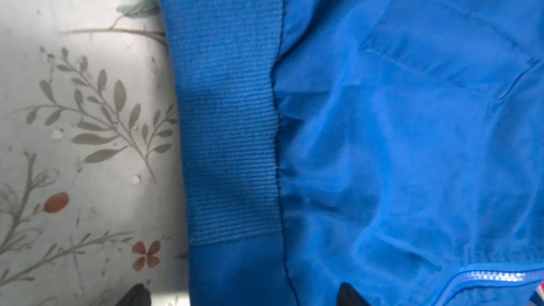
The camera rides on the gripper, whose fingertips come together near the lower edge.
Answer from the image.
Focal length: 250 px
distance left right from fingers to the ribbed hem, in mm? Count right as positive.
-5
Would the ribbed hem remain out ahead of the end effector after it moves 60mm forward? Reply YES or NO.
NO
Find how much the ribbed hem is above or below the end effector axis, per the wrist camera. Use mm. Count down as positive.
-60
